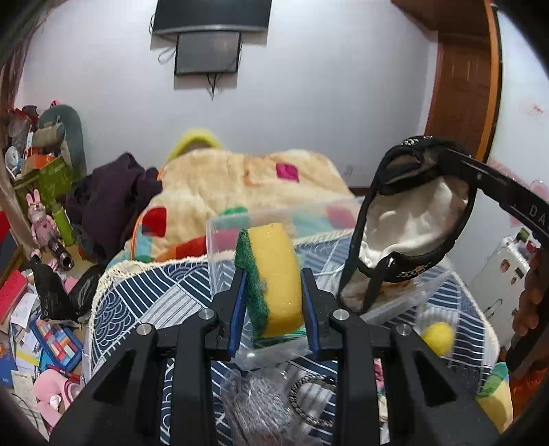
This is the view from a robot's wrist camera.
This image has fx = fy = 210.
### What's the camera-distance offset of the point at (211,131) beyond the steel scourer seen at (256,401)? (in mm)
roughly 1146 mm

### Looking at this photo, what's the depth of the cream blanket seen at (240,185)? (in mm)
roughly 632 mm

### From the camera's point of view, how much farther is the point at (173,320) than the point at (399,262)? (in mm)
roughly 66 mm

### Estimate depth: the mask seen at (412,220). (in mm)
roughly 141 mm

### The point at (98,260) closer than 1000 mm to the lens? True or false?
true

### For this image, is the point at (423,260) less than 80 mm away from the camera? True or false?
false

